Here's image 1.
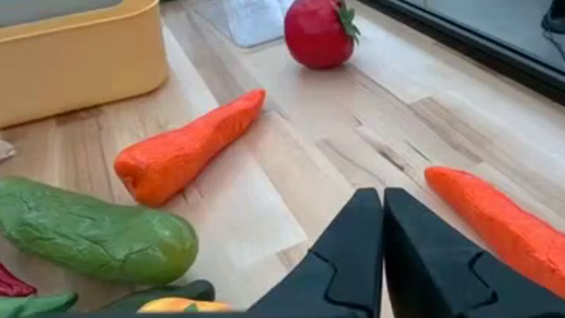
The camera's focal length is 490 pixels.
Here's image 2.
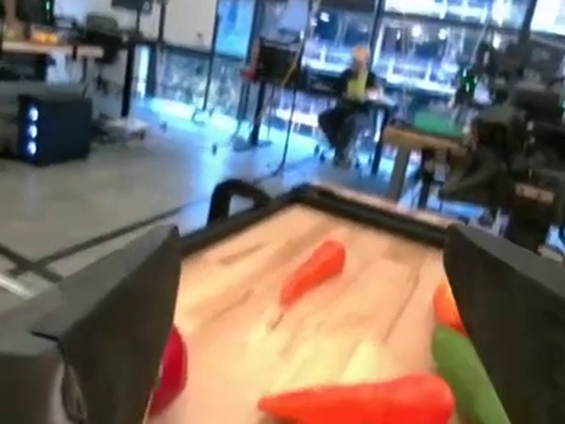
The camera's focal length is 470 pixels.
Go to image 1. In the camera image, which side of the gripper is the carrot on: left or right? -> right
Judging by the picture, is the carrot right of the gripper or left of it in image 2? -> right
